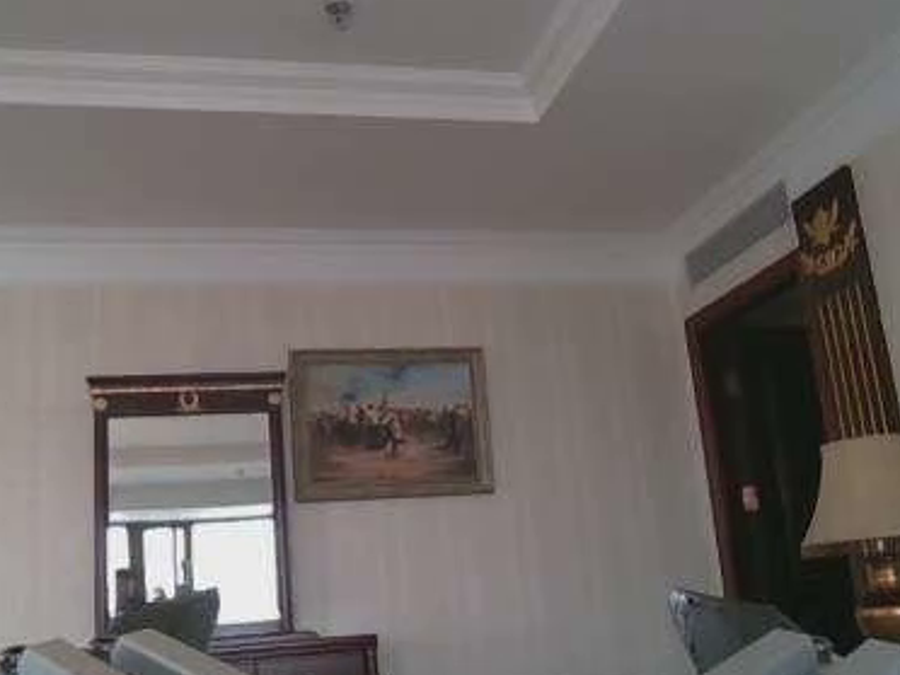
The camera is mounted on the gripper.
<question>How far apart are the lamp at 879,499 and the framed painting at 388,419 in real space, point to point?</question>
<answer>The actual distance between the lamp at 879,499 and the framed painting at 388,419 is close to 6 ft.</answer>
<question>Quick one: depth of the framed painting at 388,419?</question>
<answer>From the viewpoint of this photo, the framed painting at 388,419 is 12 ft away.</answer>
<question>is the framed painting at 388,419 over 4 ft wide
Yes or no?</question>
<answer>No</answer>
